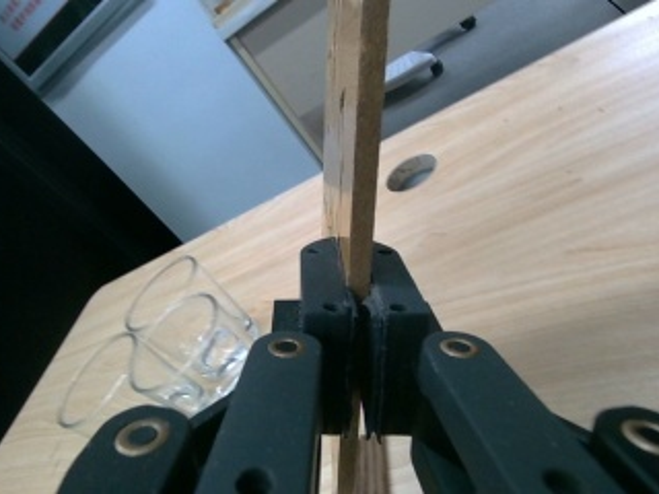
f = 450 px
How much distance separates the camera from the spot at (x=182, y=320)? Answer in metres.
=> 0.308m
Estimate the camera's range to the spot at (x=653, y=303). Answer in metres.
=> 0.217m
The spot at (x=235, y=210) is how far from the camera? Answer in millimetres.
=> 1886mm
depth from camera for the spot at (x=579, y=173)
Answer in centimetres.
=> 29.7cm
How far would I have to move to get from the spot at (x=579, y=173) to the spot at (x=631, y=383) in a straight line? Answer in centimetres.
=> 14.8cm
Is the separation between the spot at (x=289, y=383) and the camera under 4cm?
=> No
